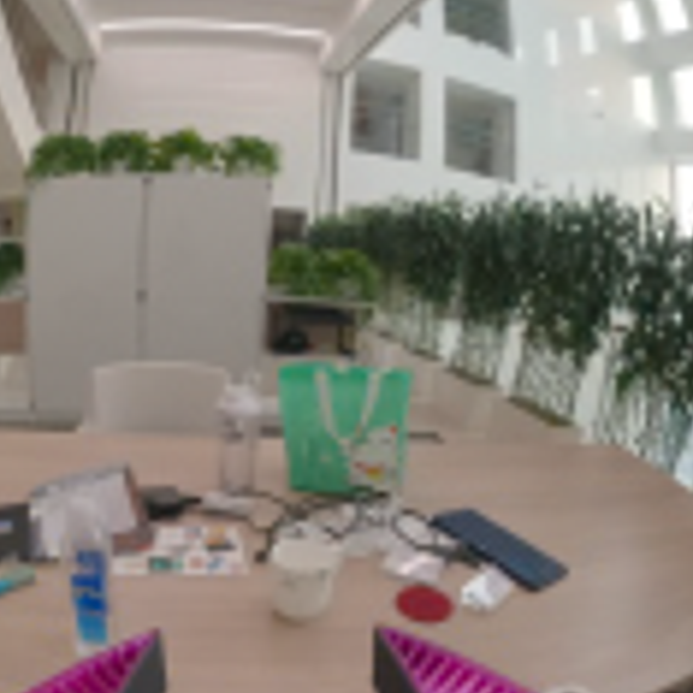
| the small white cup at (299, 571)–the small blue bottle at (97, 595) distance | 25 cm |
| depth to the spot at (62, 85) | 680 cm |
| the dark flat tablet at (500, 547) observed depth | 87 cm |
